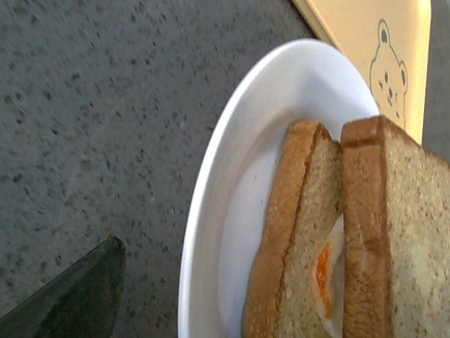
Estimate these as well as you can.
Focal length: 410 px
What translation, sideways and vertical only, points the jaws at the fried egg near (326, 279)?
right 26 mm / down 70 mm

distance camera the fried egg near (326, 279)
188 mm

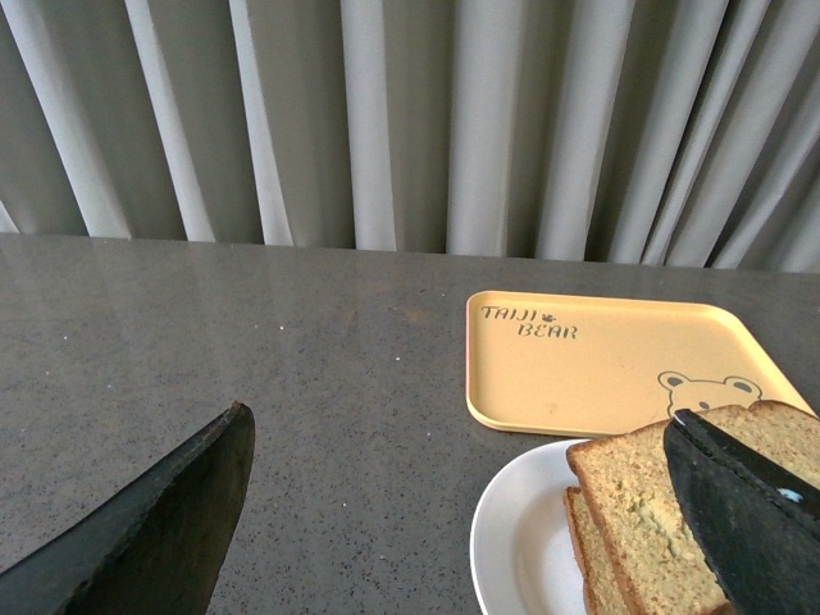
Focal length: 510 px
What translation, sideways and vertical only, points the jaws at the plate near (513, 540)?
right 60 mm / down 228 mm

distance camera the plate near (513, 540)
336 mm

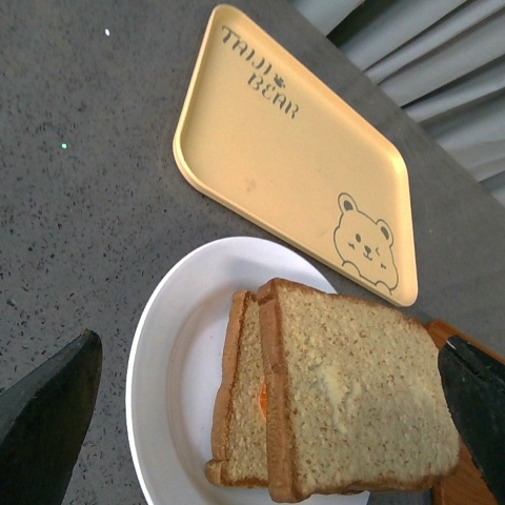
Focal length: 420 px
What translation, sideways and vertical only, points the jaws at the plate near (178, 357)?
left 39 mm / down 107 mm

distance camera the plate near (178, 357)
251 mm

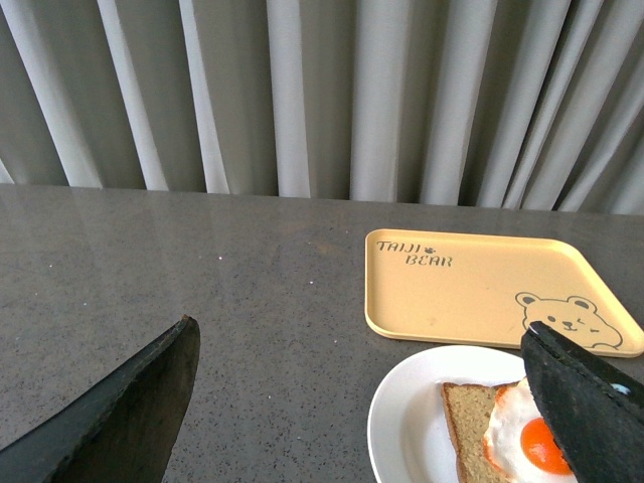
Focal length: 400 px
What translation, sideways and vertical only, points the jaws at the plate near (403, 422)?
right 61 mm / down 229 mm

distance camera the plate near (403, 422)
339 mm

